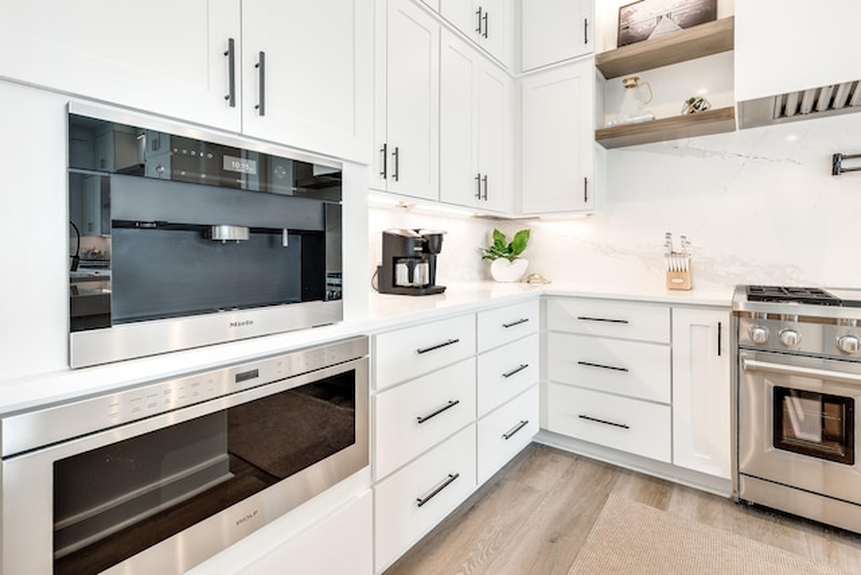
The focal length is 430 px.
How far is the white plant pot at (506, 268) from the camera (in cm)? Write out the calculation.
Edge pixels: (489, 268), (527, 268)
Actual span ≈ 25.9 cm
Span in pixels = 527 - 489 = 38 px
Distance = focal length * actual span / span in pixels = 430 * 25.9 / 38 = 293.1 cm
